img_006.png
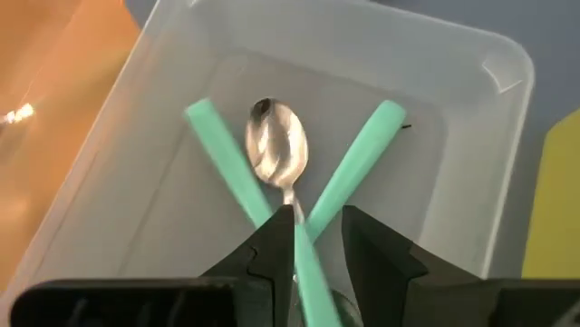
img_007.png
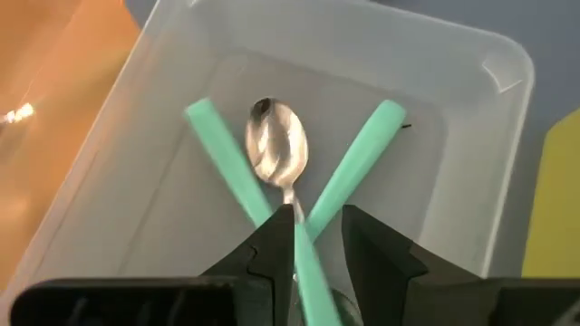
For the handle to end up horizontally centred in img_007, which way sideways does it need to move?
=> Left.
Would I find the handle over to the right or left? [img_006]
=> Right.
